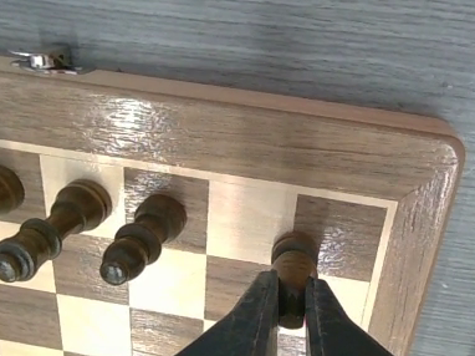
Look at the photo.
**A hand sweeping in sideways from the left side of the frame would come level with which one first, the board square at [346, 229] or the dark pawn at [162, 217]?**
The dark pawn.

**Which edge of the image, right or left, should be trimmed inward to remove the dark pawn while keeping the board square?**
Left.

